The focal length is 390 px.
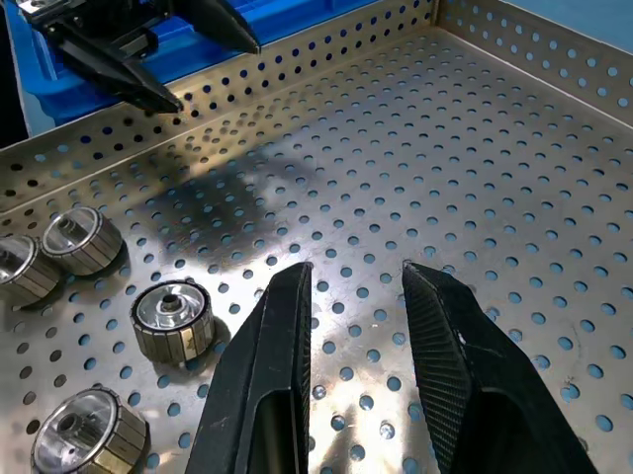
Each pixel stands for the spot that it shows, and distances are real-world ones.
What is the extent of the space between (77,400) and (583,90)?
1.141 ft

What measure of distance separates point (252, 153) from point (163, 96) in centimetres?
9.0

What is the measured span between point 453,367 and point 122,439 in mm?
137

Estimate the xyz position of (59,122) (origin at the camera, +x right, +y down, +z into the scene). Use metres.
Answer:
(-0.169, -0.078, 0.257)

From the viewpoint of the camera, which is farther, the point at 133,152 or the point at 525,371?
the point at 133,152

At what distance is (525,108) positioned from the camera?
0.268 metres

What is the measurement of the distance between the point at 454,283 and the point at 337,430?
108 mm

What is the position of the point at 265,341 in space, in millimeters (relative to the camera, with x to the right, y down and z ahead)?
(-8, 18, 68)

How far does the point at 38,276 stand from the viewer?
0.202 m

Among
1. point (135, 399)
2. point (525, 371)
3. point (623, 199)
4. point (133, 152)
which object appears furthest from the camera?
point (133, 152)

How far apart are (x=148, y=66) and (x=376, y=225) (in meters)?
0.181

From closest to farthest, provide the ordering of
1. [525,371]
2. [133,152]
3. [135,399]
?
[525,371] → [135,399] → [133,152]

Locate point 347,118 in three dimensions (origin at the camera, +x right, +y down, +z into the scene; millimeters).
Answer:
(26, -87, 280)

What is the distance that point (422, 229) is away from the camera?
0.215m

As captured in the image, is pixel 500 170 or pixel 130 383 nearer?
pixel 130 383

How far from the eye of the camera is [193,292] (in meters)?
0.184

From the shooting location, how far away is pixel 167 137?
28.5 cm

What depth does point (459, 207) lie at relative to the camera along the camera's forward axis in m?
0.221

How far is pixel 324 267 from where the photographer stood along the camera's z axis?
20.9 cm

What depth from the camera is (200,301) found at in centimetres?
18.0

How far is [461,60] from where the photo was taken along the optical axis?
1.016ft

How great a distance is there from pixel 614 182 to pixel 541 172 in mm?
39

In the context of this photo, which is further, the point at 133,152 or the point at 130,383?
the point at 133,152
